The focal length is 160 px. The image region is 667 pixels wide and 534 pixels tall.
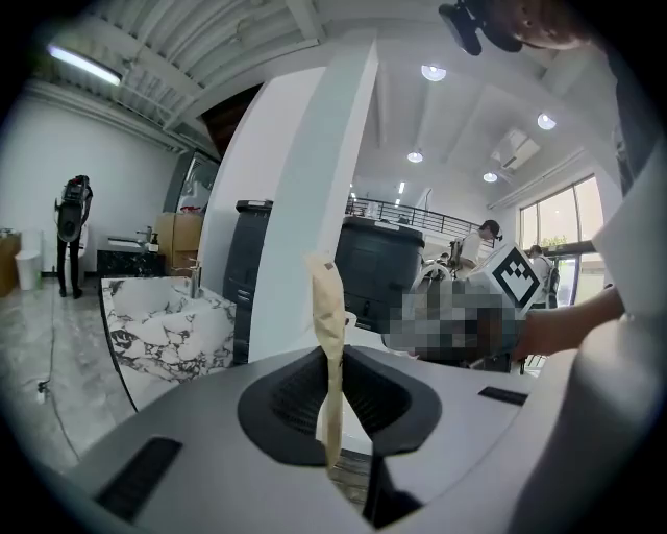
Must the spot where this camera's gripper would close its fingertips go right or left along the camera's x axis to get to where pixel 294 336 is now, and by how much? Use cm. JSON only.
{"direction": "left", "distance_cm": 13.7}

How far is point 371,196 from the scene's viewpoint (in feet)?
20.862

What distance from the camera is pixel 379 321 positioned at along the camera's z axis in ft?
2.750

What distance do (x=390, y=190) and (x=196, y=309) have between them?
23.088 feet

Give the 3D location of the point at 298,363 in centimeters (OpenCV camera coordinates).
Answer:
(-1.8, 5.1, 7.6)

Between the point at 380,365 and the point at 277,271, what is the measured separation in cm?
50.1

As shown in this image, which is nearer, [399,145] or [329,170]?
[329,170]

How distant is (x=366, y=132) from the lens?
455.4 cm

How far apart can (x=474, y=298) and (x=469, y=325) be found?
3.3 centimetres

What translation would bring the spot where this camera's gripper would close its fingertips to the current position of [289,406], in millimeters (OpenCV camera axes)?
(-29, 15, -48)

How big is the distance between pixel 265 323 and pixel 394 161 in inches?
271.01

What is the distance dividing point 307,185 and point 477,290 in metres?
0.532

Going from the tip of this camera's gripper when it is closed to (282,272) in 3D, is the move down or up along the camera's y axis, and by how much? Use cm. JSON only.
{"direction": "up", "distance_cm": 4.1}

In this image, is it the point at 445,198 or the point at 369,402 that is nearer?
the point at 369,402

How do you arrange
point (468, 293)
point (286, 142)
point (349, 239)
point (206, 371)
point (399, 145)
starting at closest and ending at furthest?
1. point (468, 293)
2. point (206, 371)
3. point (349, 239)
4. point (286, 142)
5. point (399, 145)

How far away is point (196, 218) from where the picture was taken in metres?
0.935

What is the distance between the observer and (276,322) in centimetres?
52.8

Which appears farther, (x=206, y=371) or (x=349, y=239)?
(x=349, y=239)

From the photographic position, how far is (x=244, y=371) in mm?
62

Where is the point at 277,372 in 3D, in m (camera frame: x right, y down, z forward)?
(-0.026, 0.049, 0.064)

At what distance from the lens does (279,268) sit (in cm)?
52.3

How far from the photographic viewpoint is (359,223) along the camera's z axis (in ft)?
2.659

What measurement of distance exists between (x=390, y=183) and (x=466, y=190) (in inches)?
121.14

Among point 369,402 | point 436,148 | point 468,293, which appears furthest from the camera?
point 436,148

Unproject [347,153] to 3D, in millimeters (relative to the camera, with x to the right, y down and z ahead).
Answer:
(60, -447, 530)

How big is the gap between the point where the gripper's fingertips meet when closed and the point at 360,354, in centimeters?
2.1

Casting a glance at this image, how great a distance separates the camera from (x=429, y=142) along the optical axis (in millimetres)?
3962
